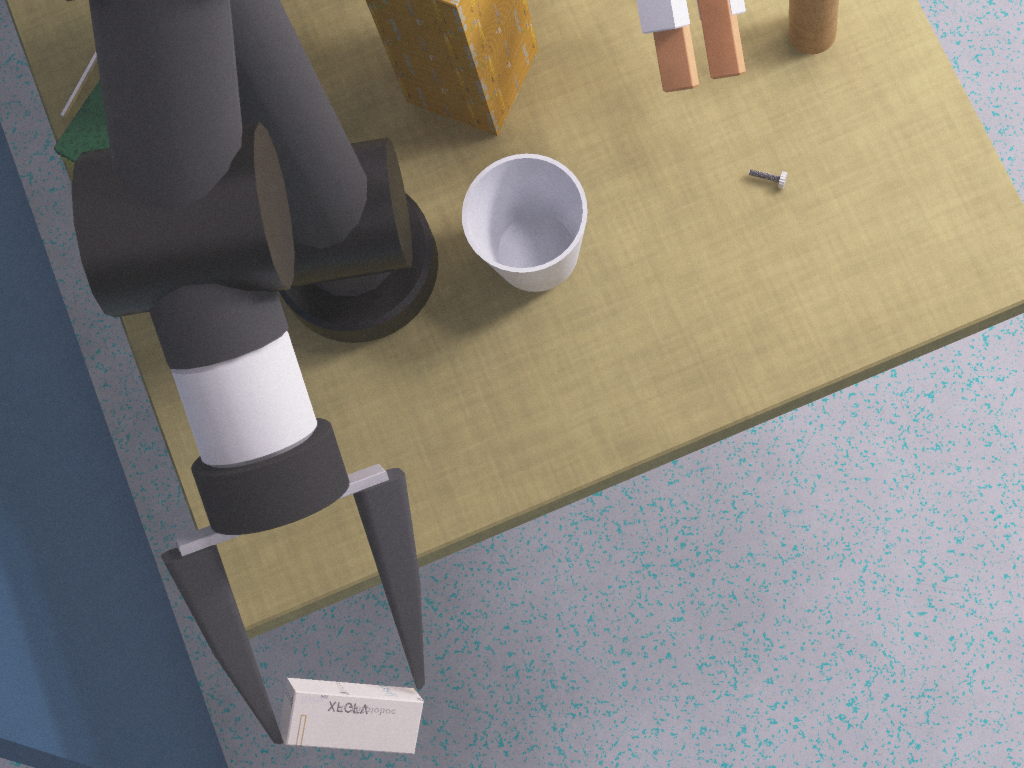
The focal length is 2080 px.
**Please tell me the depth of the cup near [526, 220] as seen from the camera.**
~1.46m

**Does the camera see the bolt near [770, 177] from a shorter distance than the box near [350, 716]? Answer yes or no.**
no

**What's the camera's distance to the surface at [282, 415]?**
~1.08m

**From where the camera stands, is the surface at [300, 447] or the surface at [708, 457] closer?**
the surface at [300, 447]

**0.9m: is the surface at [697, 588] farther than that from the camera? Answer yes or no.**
yes

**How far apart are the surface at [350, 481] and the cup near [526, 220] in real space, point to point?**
~0.39m

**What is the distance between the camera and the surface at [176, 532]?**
~2.12m

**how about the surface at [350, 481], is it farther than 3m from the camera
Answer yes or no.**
no

